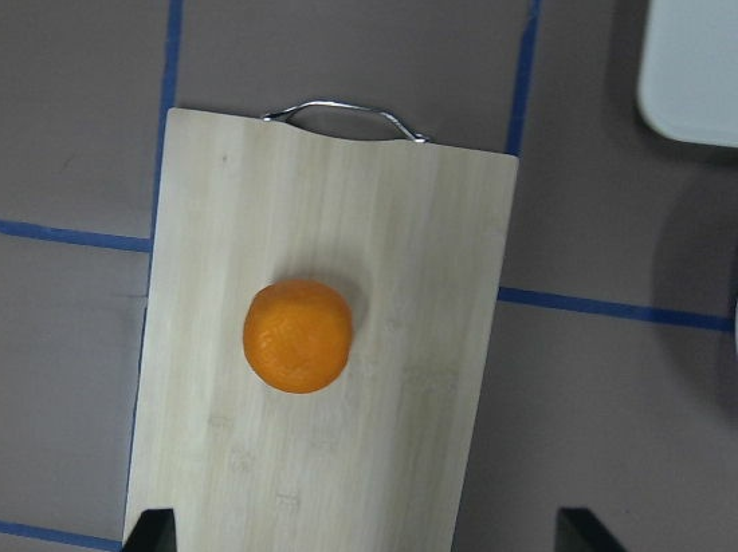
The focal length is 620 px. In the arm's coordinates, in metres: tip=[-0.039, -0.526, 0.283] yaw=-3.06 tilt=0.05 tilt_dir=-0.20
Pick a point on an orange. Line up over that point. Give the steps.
Orange: pixel (298, 328)
Spot straight below the gripper: (351, 342)
Error right in the image ~ -0.032 m
Error up in the image ~ 0.020 m
Image right, in the arm's axes = (cos(yaw), sin(yaw)) = (cos(-3.06), sin(-3.06)) = (-0.997, -0.082)
Image up, in the arm's axes = (-sin(yaw), cos(yaw)) = (0.082, -0.997)
Move = error right * image right + error up * image up = -0.032 * (-0.997, -0.082) + 0.020 * (0.082, -0.997) = (0.034, -0.017) m
Goal = tip + move = (-0.039, -0.526) + (0.034, -0.017) = (-0.005, -0.543) m
Length of the move = sqrt(0.034**2 + (-0.017)**2) = 0.038 m
Already lined up (within 0.02 m)? 0.038 >= 0.02, so no
